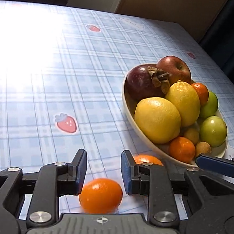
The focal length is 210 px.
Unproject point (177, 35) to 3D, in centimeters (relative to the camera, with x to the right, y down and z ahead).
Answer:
(17.9, -23.3, 55.3)

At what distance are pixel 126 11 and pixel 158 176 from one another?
0.637 metres

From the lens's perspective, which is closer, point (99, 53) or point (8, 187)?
point (8, 187)

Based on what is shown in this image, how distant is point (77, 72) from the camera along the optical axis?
0.299m

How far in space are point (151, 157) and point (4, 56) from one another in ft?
0.794

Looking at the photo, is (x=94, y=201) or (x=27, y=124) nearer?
(x=94, y=201)

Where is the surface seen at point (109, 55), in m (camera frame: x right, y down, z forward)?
(-0.013, -0.108, 0.354)

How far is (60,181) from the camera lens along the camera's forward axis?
0.307 feet

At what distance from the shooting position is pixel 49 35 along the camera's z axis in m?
0.329

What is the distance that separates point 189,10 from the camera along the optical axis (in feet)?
1.902

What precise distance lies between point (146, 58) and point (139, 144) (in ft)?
0.665

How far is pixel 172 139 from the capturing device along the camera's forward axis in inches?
10.32

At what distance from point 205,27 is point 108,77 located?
1.624 ft

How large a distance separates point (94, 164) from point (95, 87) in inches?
4.67

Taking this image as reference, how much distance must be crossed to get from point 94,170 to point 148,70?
14.5 cm

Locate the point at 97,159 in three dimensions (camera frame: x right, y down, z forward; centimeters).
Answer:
(-2.1, 4.8, 22.8)

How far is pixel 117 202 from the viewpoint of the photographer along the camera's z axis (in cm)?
18.2

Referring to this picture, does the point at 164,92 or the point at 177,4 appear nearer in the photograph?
the point at 164,92

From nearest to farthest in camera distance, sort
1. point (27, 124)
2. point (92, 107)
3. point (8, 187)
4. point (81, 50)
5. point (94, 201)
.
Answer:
1. point (8, 187)
2. point (94, 201)
3. point (27, 124)
4. point (92, 107)
5. point (81, 50)

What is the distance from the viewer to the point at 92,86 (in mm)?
293

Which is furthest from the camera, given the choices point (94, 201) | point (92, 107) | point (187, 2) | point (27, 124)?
point (187, 2)

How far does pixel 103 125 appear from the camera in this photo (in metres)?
0.259

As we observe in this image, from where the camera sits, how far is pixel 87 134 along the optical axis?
0.242m
